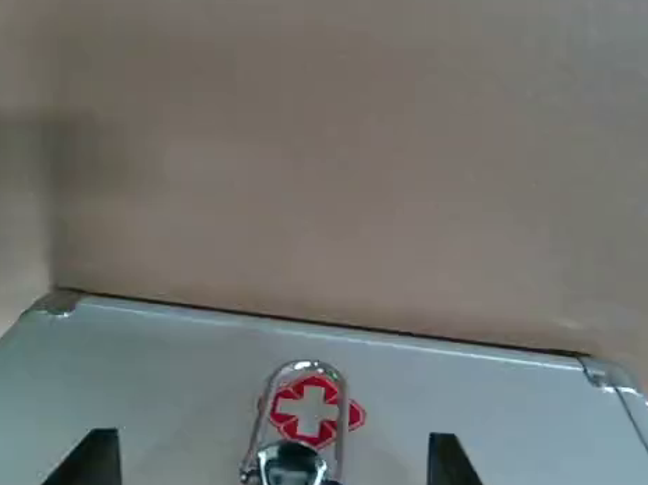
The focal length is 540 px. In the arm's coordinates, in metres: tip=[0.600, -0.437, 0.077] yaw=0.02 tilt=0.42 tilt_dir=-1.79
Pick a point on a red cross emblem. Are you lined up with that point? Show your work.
Red cross emblem: at (305, 404)
Spot straight below the gripper: (277, 442)
Gap right in the image ≈ 0.006 m
Gap up in the image ≈ -0.004 m
Image right, in the arm's axes = (cos(yaw), sin(yaw)) = (cos(0.02), sin(0.02)) = (1.000, 0.020)
Image up, in the arm's axes = (-sin(yaw), cos(yaw)) = (-0.020, 1.000)
Move = gap right × image right + gap up × image up = 0.006 × (1.000, 0.020) + (-0.004) × (-0.020, 1.000) = (0.006, -0.004) m
Target = tip + move = (0.600, -0.437) + (0.006, -0.004) = (0.606, -0.441) m
Distance to move = √(0.006² + (-0.004)²) = 0.007 m
Lined up (within 0.02 m)? 0.007 < 0.02, so yes
